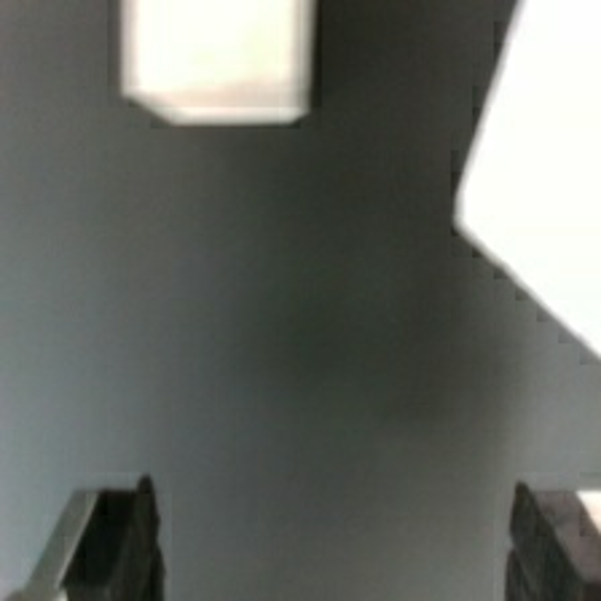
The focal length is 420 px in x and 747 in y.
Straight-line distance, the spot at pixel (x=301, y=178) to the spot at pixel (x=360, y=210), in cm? 1.7 cm
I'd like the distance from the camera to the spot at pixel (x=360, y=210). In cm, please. 11.4 cm
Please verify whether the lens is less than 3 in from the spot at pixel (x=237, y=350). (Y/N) N
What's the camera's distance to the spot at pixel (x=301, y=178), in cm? 11.3 cm
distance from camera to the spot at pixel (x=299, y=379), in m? 0.115 m
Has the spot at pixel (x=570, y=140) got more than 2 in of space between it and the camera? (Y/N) Y
